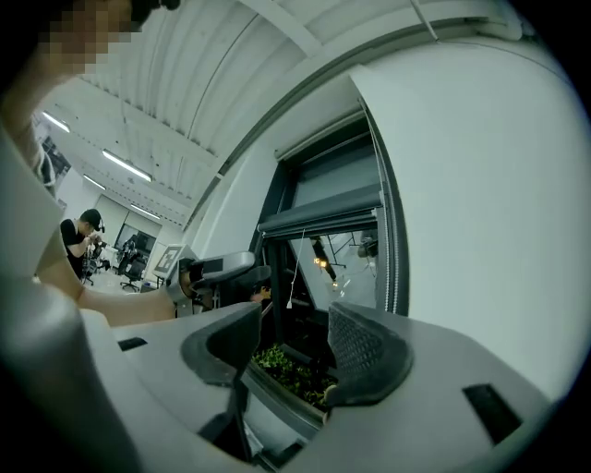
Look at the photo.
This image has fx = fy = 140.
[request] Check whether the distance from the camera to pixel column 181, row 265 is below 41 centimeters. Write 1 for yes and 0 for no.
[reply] 1
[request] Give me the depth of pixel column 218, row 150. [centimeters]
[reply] The depth is 153.1 centimeters.
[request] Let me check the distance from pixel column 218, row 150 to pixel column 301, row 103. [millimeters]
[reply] roughly 1324 millimeters
